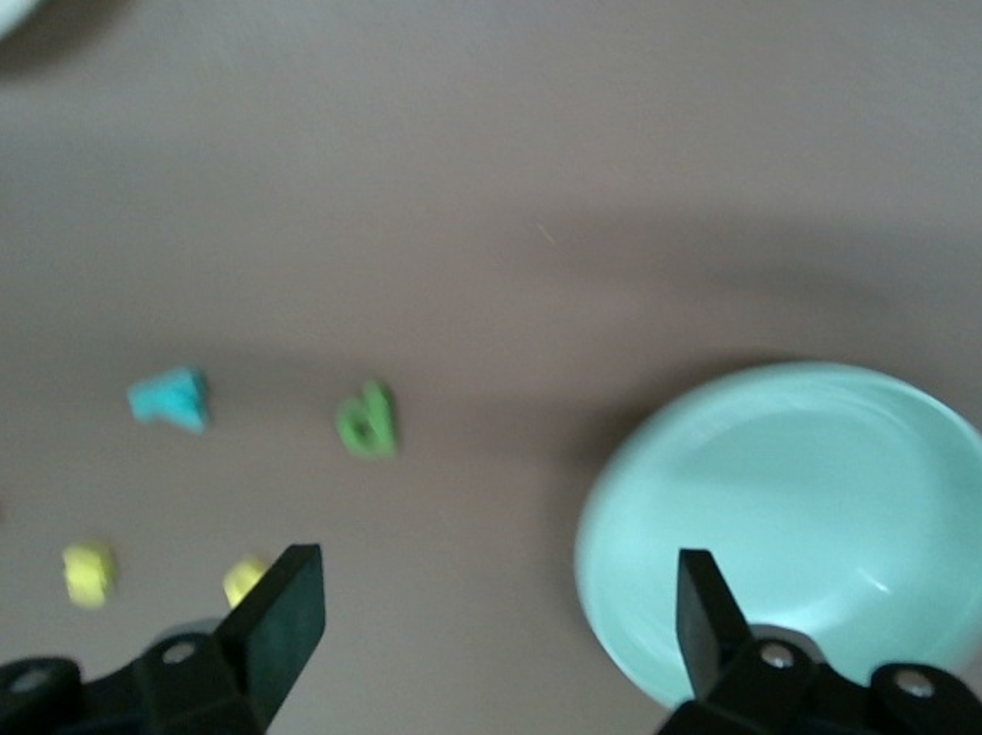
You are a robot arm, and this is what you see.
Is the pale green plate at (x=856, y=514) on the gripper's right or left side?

right

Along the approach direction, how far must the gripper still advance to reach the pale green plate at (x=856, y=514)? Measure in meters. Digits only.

0.15

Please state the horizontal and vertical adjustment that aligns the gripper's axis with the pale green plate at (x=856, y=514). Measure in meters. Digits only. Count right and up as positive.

[0.16, -0.05]

